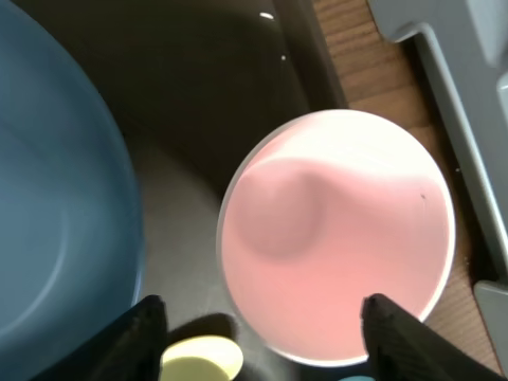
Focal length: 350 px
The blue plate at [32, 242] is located 12.6 cm from the end effector's fingertips.
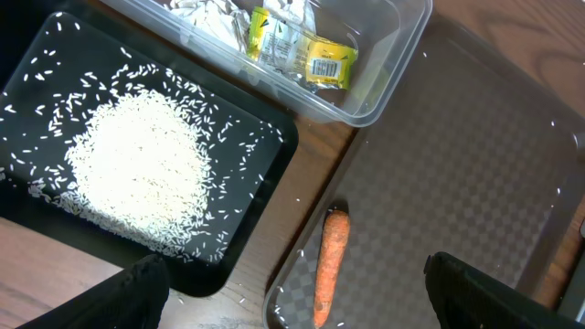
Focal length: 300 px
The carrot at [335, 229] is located 21.3 cm from the end effector's fingertips.
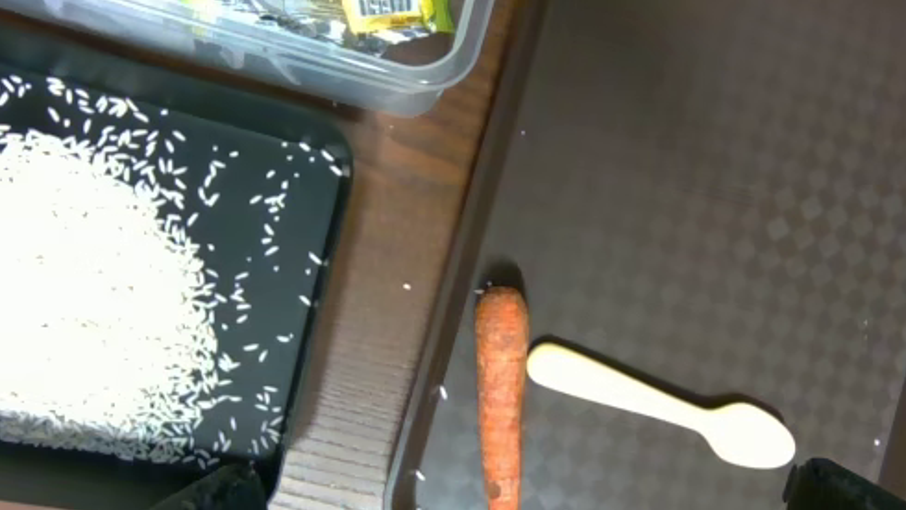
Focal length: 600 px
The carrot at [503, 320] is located 19.5 cm from the end effector's fingertips.
